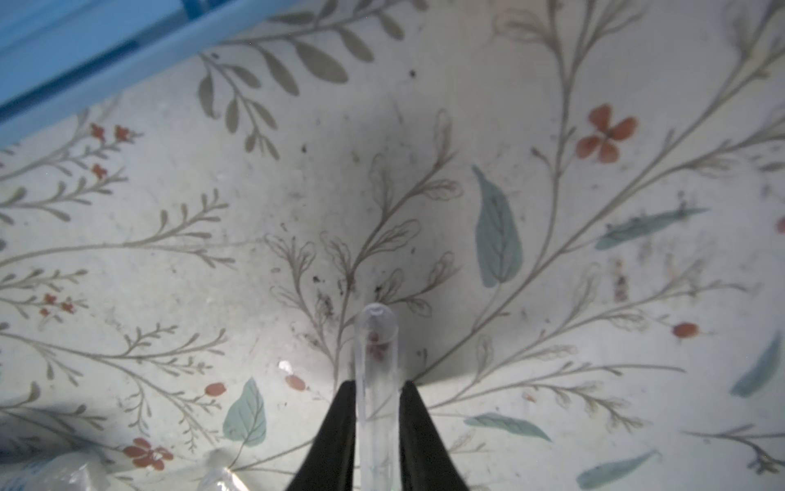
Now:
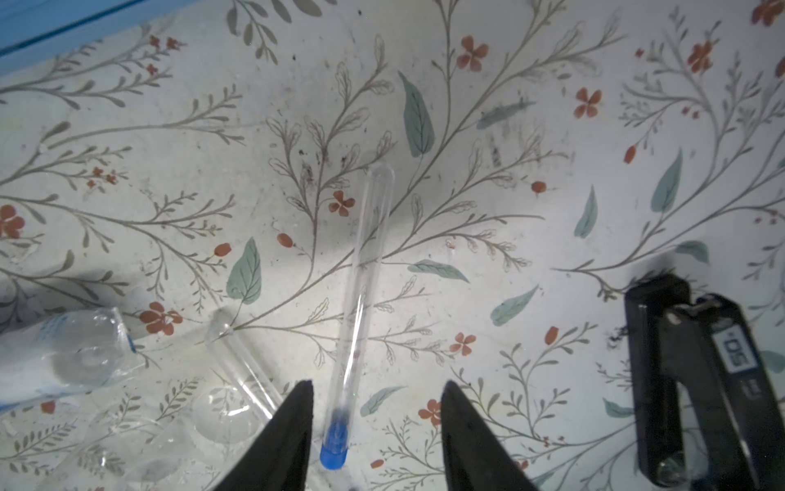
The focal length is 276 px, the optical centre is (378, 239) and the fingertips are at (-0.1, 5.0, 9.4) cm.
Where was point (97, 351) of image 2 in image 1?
out of view
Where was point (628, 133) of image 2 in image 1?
out of view
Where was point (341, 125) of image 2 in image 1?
[375, 243]
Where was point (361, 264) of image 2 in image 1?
[397, 414]
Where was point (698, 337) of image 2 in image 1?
out of view
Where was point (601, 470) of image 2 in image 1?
out of view
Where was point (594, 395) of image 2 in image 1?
out of view
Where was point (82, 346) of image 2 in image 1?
out of view
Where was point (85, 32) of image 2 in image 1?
out of view
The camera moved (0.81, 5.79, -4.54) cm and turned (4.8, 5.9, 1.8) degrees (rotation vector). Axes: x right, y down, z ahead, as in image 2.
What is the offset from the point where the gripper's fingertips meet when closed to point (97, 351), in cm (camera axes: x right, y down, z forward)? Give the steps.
Match in image 1: out of view, so can't triangulate
Depth ~ 12.3 cm
Right of the camera ~ -12.6 cm
Down from the camera ~ 4.7 cm
Offset = (right, down, depth) - fingertips = (-12.6, 4.7, 12.3) - (-0.1, 5.0, 9.4) = (-12.5, -0.3, 2.9) cm
Between the fingers? no
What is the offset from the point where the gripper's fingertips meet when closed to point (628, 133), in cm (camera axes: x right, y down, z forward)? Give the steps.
Match in image 1: out of view, so can't triangulate
Depth ~ 13.9 cm
Right of the camera ~ 12.7 cm
Down from the camera ~ -5.0 cm
Offset = (right, down, depth) - fingertips = (12.7, -5.0, 13.9) - (-0.1, 5.0, 9.4) = (12.8, -10.0, 4.5) cm
Between the fingers? no
